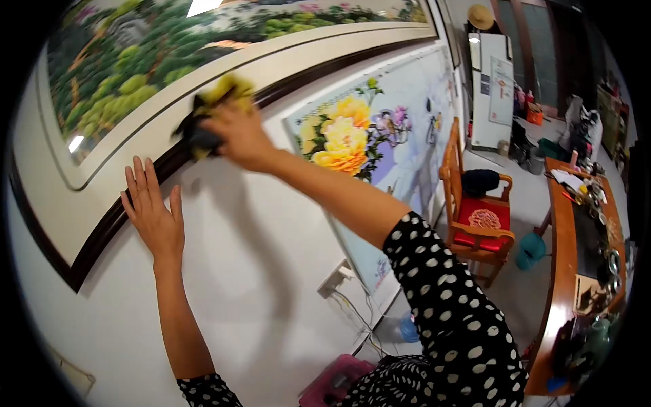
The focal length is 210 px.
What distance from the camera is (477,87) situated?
6.415 ft

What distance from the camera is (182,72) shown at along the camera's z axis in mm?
269

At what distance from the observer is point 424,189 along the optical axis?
4.252 ft

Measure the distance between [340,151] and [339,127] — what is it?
0.234 feet

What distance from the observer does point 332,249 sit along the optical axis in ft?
2.396

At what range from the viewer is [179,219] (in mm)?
268

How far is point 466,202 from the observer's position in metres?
1.293

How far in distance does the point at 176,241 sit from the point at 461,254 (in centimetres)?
150.3

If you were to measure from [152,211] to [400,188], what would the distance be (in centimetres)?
98.1

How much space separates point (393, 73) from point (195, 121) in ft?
2.653

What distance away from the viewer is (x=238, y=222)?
0.471 metres

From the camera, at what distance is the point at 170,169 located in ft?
0.920

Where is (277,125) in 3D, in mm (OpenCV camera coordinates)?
(-119, -164, 479)

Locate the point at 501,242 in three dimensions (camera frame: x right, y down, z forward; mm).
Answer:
(1004, 285, 854)

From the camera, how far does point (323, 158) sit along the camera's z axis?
57.8 centimetres

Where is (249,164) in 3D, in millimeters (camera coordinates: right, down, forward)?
(-116, -42, 301)

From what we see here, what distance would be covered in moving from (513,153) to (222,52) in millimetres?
3100
